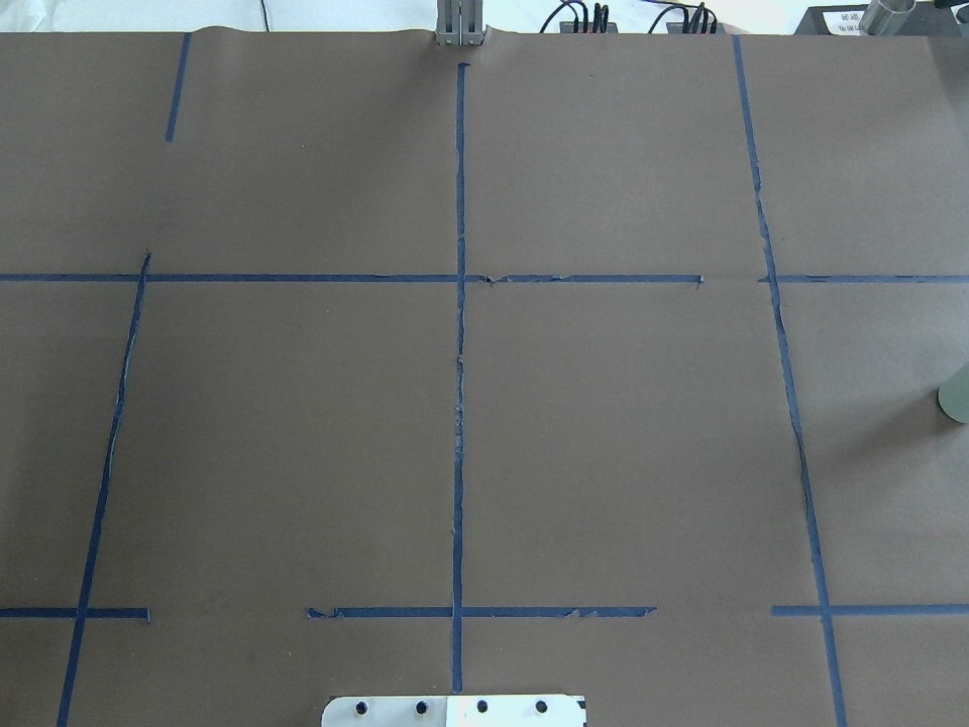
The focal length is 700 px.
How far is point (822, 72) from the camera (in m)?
1.021
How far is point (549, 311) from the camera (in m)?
0.889
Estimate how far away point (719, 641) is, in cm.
75.0
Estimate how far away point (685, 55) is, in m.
1.028
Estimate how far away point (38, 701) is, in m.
0.719
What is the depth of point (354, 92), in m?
1.000
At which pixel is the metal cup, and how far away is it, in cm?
(884, 17), 106.8 cm
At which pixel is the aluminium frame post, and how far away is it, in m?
(459, 22), 0.989 m
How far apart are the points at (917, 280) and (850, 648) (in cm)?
47.1
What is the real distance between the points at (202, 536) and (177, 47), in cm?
71.2
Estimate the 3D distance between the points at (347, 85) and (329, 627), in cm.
73.2
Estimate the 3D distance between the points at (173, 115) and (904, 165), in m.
1.023
